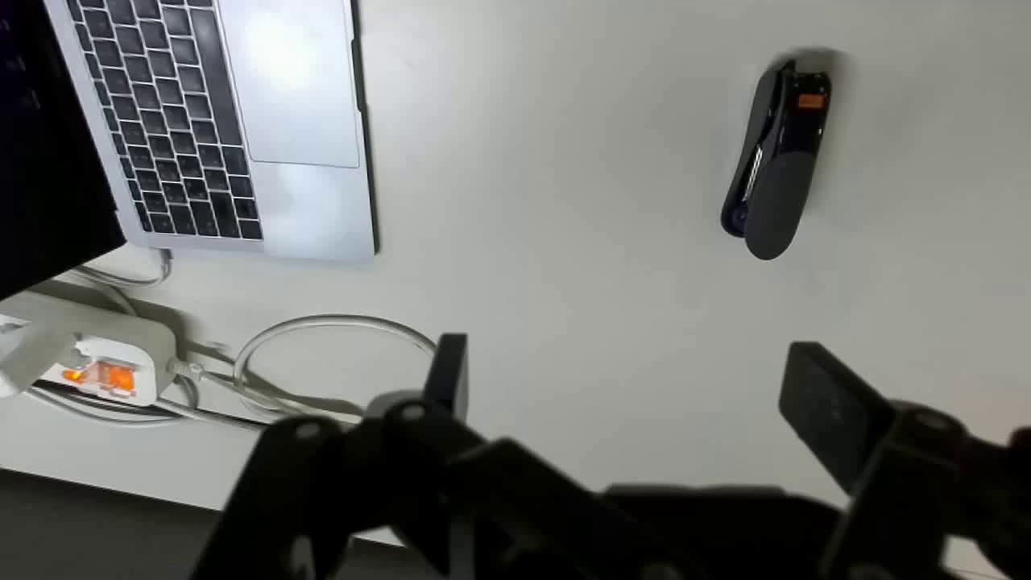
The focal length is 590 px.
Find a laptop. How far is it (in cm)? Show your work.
Position in the image: (216, 81)
Endpoints: (89, 130), (366, 130)
Size in pixels = 366 - 89 = 277 px
Real size ≈ 21.5 cm
Depth = focal length × real size / size in pixels = 590 × 21.5 / 277 = 45.8 cm
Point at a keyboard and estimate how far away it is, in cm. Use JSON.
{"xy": [148, 39], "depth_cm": 41.6}
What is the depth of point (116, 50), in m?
0.421
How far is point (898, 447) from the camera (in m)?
0.100
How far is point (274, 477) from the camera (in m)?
0.094
